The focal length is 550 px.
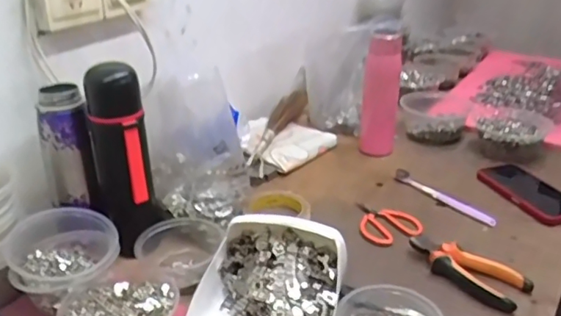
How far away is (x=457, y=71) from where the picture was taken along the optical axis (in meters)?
1.40

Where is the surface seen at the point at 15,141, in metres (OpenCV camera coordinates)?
(-0.336, -0.021, 0.695)

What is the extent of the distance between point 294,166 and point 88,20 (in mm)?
397

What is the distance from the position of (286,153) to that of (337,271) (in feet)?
1.20

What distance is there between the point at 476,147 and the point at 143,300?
2.251 ft

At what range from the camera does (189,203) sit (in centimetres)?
73.7

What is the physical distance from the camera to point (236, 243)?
0.67 m

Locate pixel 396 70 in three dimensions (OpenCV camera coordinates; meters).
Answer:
(0.214, -0.160, 1.008)

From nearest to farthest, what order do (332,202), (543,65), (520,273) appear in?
1. (520,273)
2. (332,202)
3. (543,65)

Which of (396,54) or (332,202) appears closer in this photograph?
(332,202)

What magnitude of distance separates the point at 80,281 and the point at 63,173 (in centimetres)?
16.6

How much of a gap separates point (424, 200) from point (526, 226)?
151 millimetres

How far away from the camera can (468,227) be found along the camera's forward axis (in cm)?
79.2

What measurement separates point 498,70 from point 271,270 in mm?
1130

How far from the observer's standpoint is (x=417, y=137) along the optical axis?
1.04m

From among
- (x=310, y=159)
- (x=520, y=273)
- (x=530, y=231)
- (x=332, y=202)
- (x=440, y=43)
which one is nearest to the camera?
(x=520, y=273)

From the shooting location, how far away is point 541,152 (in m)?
0.99

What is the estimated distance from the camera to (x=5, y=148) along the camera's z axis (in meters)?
0.68

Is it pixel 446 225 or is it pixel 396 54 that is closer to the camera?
pixel 446 225

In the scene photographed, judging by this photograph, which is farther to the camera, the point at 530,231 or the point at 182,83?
the point at 530,231

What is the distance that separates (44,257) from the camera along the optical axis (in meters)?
0.62

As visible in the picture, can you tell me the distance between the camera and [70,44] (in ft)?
2.50

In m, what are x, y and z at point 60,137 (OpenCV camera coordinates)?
(-0.269, -0.025, 0.668)
